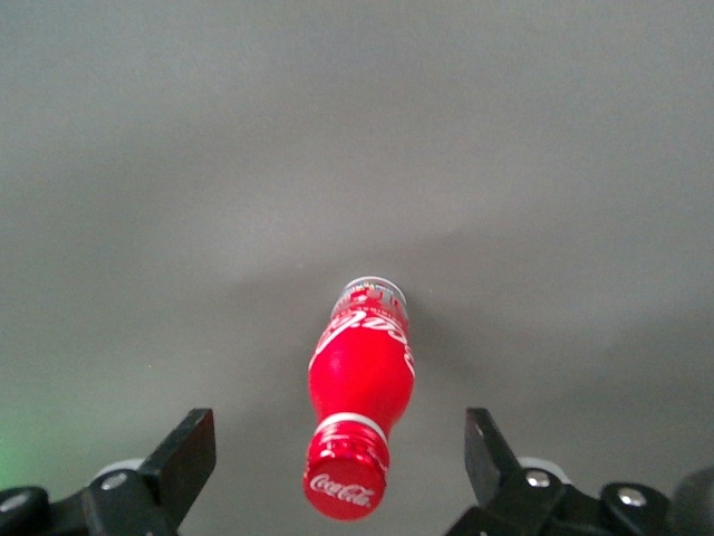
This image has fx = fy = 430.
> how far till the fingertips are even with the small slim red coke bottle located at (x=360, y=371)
1.4 in or so.
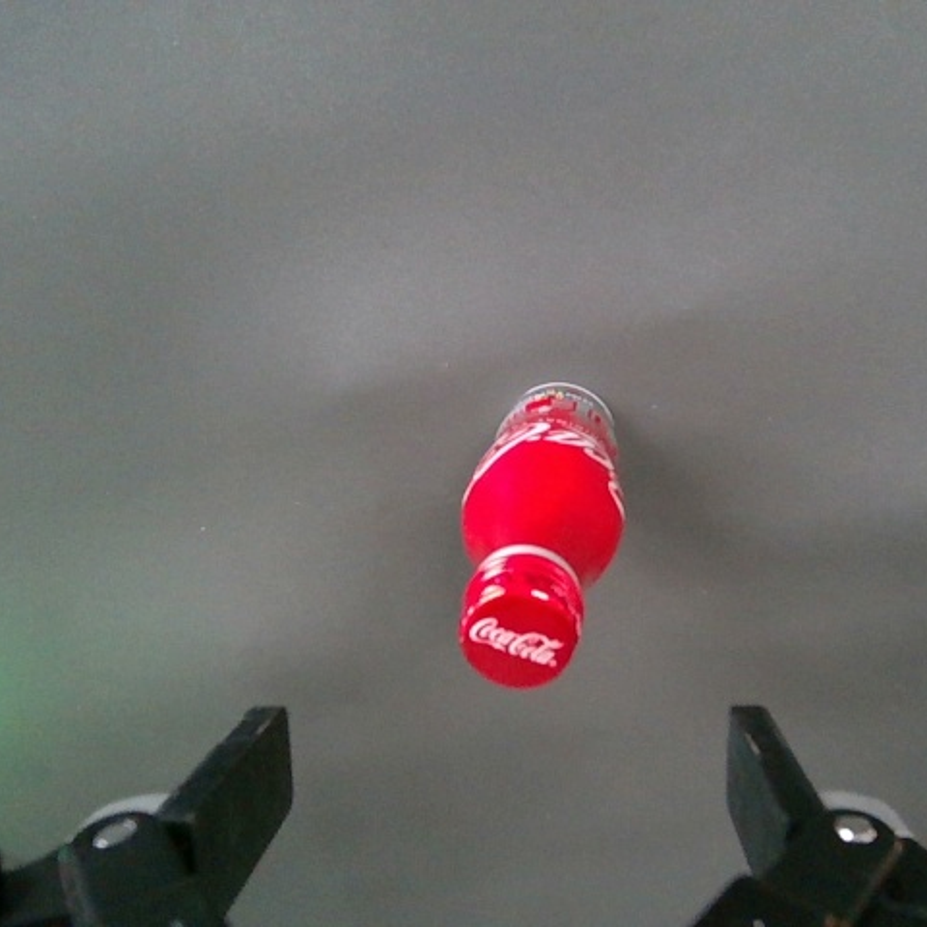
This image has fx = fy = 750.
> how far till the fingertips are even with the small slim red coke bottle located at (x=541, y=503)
2.5 in or so.
